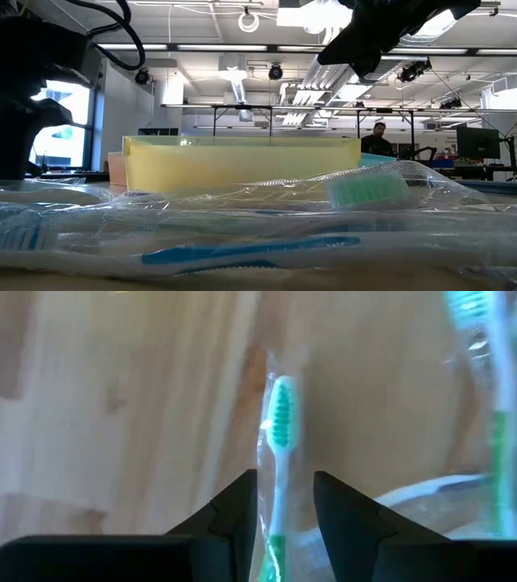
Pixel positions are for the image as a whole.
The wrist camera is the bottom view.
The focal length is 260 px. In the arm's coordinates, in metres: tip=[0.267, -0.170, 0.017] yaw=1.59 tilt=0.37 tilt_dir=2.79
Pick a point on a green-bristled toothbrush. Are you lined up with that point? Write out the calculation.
Green-bristled toothbrush: pixel (278, 466)
Spot straight below the gripper: (279, 481)
Error right in the image ≈ -0.001 m
Error up in the image ≈ 0.007 m
Image right, in the arm's axes = (cos(yaw), sin(yaw)) = (cos(1.59), sin(1.59)) = (-0.019, 1.000)
Image up, in the arm's axes = (-sin(yaw), cos(yaw)) = (-1.000, -0.019)
Move = error right · image right + error up · image up = -0.001 · (-0.019, 1.000) + 0.007 · (-1.000, -0.019) = (-0.007, -0.001) m
Target = tip + move = (0.267, -0.170) + (-0.007, -0.001) = (0.260, -0.171) m
Distance to move = √((-0.007)² + (-0.001)²) = 0.007 m
Lined up (within 0.02 m)? 0.007 < 0.02, so yes
